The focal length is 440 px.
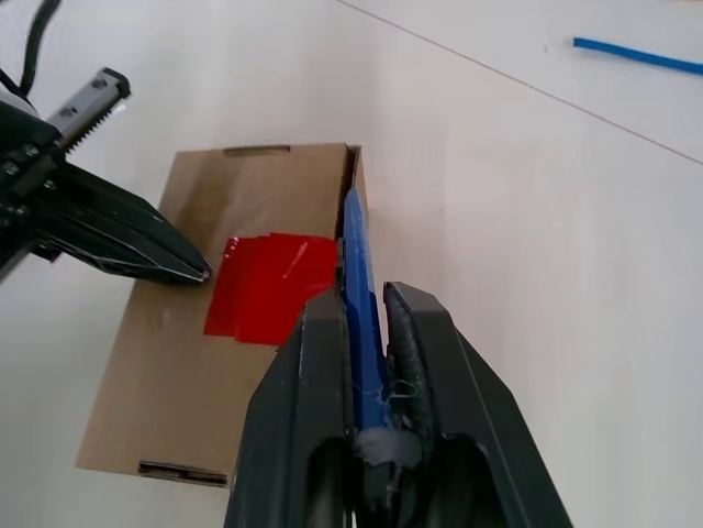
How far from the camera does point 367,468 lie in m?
0.060

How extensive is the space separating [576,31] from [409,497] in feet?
1.141

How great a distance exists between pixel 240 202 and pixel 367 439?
14.7 cm

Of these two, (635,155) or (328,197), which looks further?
(635,155)

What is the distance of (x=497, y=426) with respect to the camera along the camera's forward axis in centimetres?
5.9

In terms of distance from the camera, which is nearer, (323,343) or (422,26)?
(323,343)

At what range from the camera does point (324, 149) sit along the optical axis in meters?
0.193

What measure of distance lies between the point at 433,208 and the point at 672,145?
144 mm

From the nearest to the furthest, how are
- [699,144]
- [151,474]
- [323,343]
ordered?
1. [323,343]
2. [151,474]
3. [699,144]

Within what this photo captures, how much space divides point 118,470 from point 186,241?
86mm

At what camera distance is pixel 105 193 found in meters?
0.171

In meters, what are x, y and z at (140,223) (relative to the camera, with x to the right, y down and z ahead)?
(-0.081, -0.016, 0.169)

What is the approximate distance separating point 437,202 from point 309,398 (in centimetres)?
21.2

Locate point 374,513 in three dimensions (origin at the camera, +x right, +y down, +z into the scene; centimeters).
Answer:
(0.4, 3.5, 6.1)

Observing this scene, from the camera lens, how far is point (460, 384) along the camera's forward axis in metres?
0.064

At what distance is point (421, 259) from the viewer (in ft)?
0.796

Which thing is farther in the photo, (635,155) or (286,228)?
(635,155)

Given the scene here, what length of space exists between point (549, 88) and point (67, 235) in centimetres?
29.0

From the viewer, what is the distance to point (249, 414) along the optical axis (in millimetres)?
62

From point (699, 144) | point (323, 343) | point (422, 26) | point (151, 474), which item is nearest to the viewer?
point (323, 343)

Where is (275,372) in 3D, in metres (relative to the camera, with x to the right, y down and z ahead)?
(-0.011, 0.017, 0.067)

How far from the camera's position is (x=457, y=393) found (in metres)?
0.062

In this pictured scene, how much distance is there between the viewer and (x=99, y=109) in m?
0.183
